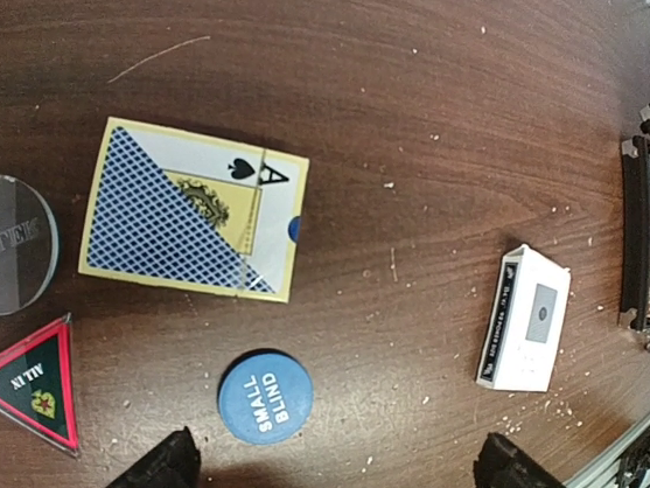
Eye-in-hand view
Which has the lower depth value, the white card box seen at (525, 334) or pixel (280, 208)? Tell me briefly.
Pixel (280, 208) is nearer.
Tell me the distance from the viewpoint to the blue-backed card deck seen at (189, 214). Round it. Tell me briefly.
Looks like 15 cm.
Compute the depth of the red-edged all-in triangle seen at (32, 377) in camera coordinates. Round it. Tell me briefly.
That's 14 cm.
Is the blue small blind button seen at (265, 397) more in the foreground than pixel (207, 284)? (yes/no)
No
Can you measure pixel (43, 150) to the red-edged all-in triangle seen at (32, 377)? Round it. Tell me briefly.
I'd say 10 cm.
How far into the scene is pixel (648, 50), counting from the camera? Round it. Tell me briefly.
Pixel (648, 50) sits about 41 cm away.
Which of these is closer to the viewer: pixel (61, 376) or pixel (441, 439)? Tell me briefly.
Going with pixel (61, 376).
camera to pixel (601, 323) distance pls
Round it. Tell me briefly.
About 31 cm.
